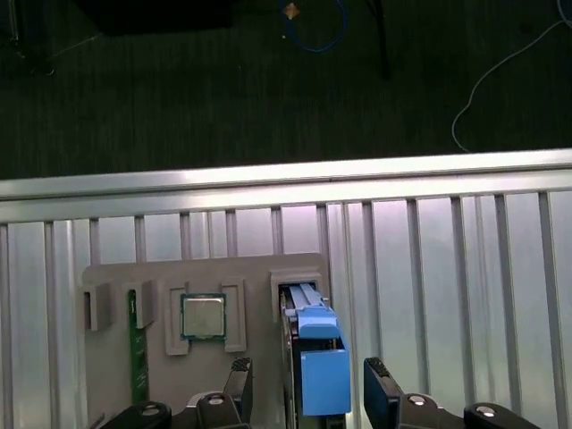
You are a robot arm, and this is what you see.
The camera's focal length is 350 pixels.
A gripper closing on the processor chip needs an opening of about 35 millimetres.
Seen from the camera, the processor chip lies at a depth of 283 millimetres.
